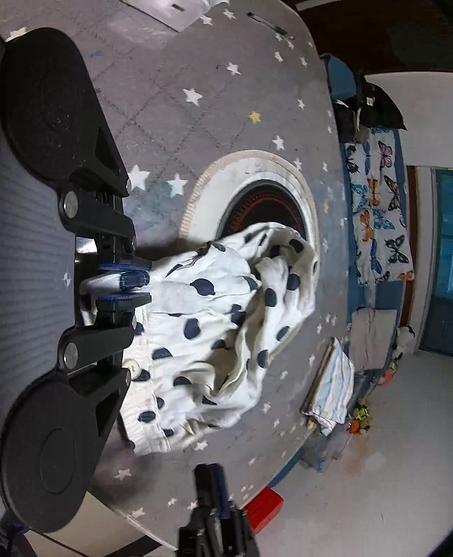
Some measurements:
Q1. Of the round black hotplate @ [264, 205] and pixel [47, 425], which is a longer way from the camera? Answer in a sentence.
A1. Between the round black hotplate @ [264, 205] and pixel [47, 425], the more distant from the lens is the round black hotplate @ [264, 205].

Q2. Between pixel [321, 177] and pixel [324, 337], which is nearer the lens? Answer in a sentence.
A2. Between pixel [324, 337] and pixel [321, 177], the one more in the foreground is pixel [321, 177].

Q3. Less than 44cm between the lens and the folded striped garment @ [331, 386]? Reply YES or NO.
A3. NO

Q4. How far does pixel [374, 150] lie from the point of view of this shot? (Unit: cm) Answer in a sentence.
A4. Pixel [374, 150] lies at roughly 134.8cm from the camera.

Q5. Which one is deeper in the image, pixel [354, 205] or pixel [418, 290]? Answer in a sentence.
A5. Of pixel [418, 290] and pixel [354, 205], the more distant from the viewpoint is pixel [418, 290].

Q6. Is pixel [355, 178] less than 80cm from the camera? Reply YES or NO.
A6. NO

